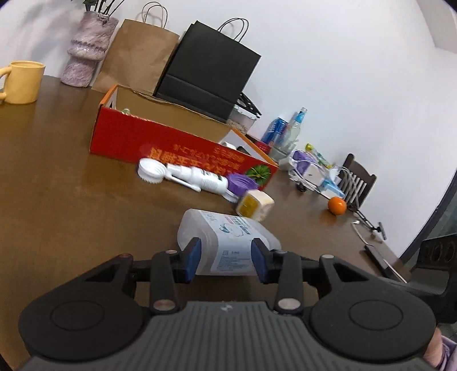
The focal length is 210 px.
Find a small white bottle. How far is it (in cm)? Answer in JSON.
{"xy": [208, 181], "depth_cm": 31.3}
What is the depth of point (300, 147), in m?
1.001
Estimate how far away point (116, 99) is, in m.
0.392
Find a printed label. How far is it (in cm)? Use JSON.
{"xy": [235, 233], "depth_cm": 17.0}
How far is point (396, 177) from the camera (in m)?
1.194
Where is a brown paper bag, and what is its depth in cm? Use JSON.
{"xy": [138, 54], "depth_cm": 52.0}
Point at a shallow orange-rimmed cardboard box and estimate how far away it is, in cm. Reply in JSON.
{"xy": [165, 131], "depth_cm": 27.3}
